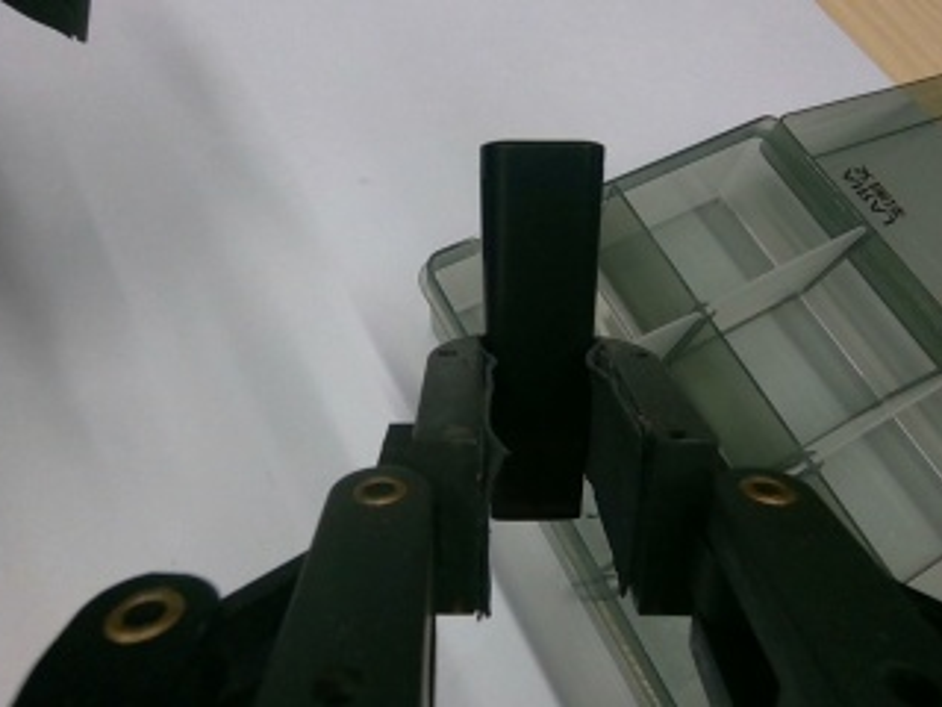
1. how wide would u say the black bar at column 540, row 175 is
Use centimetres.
Approximately 1.5 centimetres.
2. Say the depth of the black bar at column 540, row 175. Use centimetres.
Approximately 8.4 centimetres.
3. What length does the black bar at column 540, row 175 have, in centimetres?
Approximately 5.5 centimetres.
